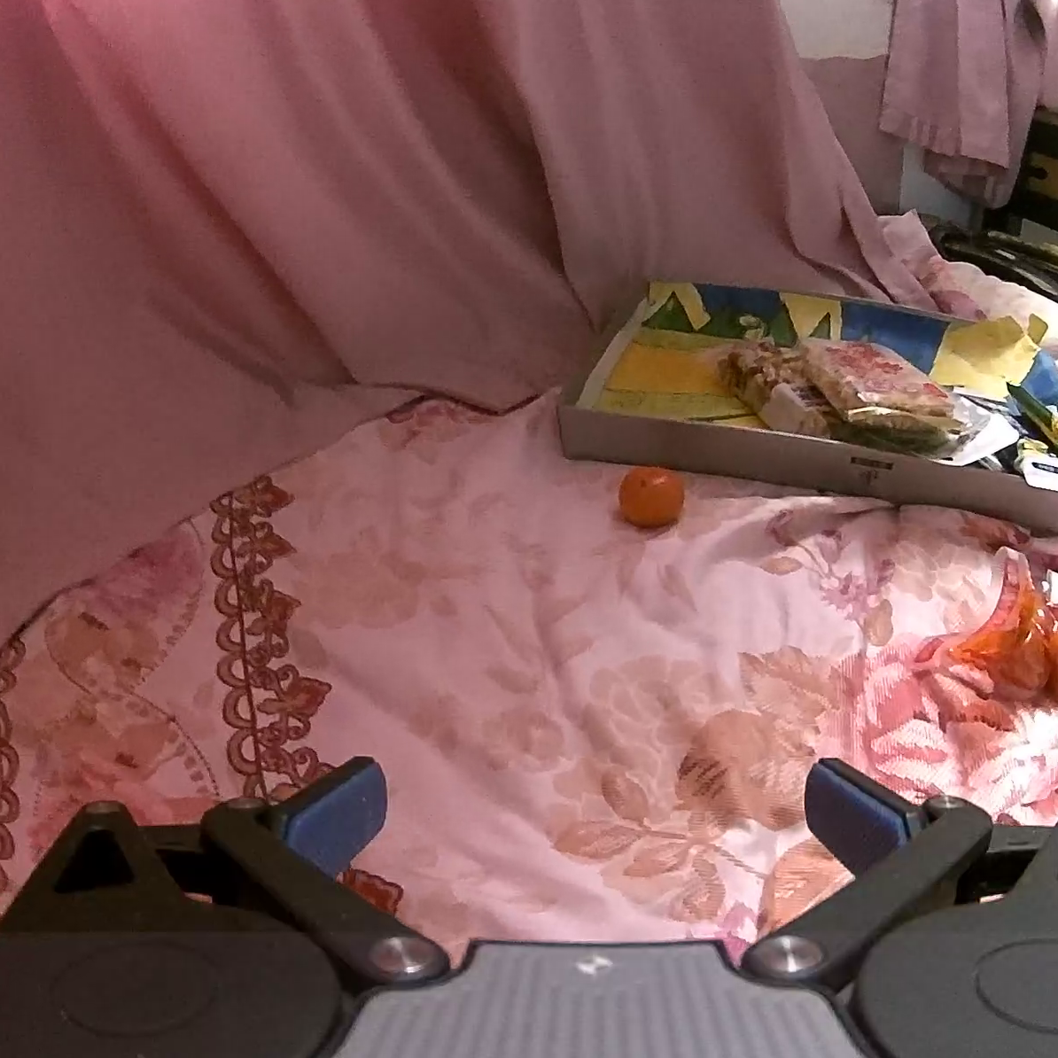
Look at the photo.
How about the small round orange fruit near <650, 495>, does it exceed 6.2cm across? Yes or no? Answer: No.
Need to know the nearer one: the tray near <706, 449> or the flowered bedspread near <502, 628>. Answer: The flowered bedspread.
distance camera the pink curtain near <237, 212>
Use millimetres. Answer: 317mm.
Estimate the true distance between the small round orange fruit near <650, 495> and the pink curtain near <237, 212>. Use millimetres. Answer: 321mm.
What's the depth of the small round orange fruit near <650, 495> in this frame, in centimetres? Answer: 33.1cm.
